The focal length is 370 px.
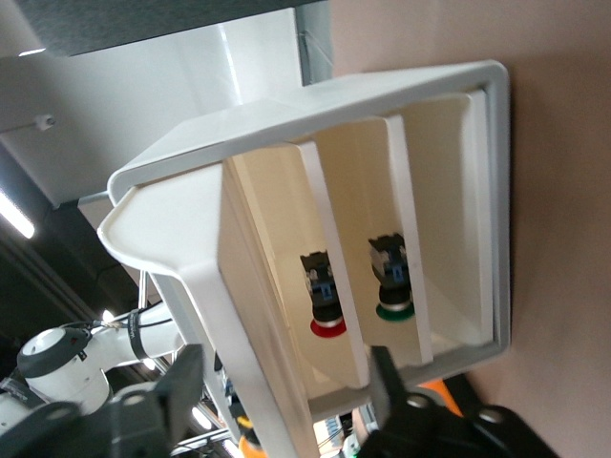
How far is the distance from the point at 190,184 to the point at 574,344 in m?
0.309

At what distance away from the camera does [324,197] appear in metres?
0.280

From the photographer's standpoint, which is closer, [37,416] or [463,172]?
[37,416]

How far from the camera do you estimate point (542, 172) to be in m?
0.270

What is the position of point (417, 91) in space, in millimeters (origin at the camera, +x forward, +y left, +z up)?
(256, -76, 99)

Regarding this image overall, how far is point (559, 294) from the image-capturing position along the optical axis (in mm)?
286

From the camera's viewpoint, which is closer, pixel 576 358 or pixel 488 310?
pixel 576 358

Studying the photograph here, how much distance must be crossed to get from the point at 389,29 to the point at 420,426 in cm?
45.9

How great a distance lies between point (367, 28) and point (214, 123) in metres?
0.270

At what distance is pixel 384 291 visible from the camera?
34.9cm

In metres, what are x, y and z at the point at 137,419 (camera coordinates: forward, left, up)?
(0.101, 0.047, -0.051)

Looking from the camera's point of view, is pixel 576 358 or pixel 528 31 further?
pixel 576 358

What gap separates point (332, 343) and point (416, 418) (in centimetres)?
29.2

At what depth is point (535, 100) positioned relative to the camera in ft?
0.849

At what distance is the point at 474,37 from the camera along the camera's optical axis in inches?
11.92

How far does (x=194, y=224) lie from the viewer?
0.173 meters

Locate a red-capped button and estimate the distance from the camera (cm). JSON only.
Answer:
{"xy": [325, 301], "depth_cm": 33.7}

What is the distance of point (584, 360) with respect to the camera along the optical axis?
278 mm
